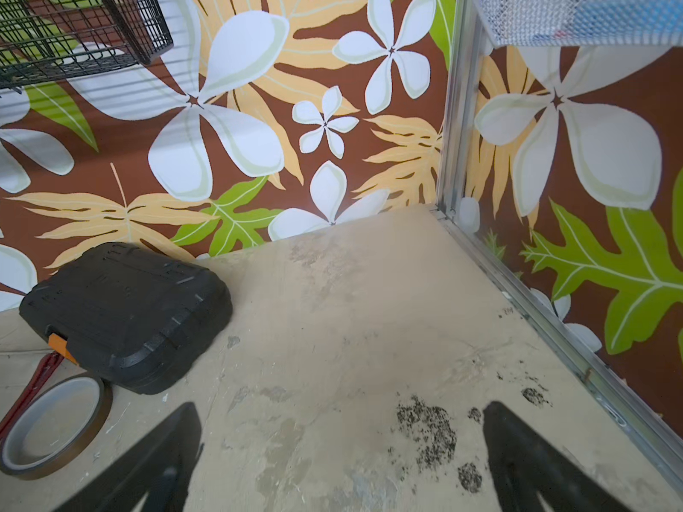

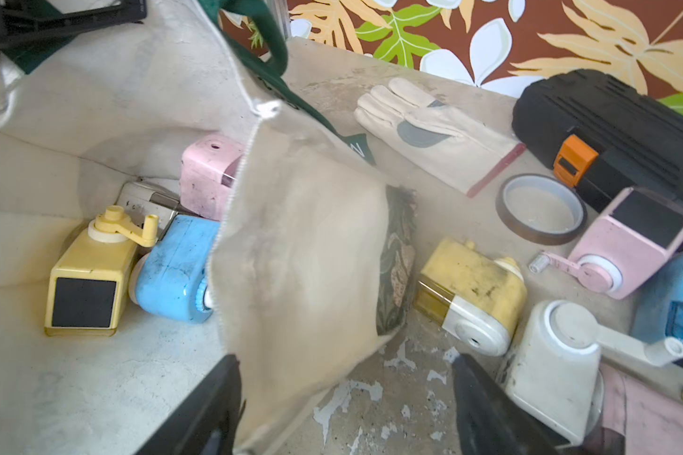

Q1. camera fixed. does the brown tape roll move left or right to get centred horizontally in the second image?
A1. left

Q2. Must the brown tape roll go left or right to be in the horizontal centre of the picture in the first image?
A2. right

